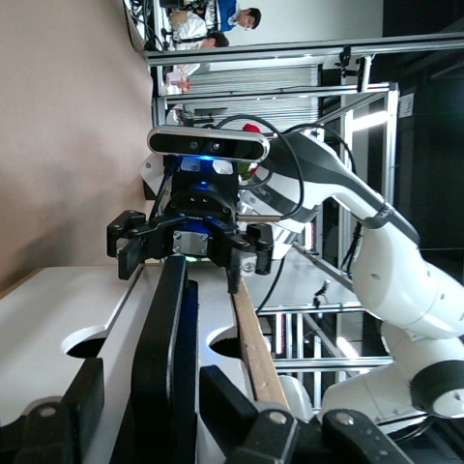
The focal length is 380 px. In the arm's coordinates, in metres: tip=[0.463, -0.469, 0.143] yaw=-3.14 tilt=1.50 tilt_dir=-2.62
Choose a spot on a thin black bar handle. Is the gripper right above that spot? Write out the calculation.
Thin black bar handle: at (163, 319)
Where the gripper would land: (153, 377)
Offset right in the image ≈ -0.017 m (as if seen from straight overhead; perspective puts the point's pixel right of the landing spot)
Offset up in the image ≈ 0.022 m
Image right, in the arm's axes = (cos(yaw), sin(yaw)) = (cos(-3.14), sin(-3.14)) = (-1.000, -0.002)
Image up, in the arm's axes = (-sin(yaw), cos(yaw)) = (0.002, -1.000)
Move = offset right · image right + offset up · image up = -0.017 · (-1.000, -0.002) + 0.022 · (0.002, -1.000) = (0.017, -0.022) m
New position = tip + move = (0.463, -0.469) + (0.017, -0.022) = (0.480, -0.491) m
Length of the move = √(0.017² + (-0.022)²) = 0.028 m
Lined up (within 0.02 m)? 0.028 ≥ 0.02, so no
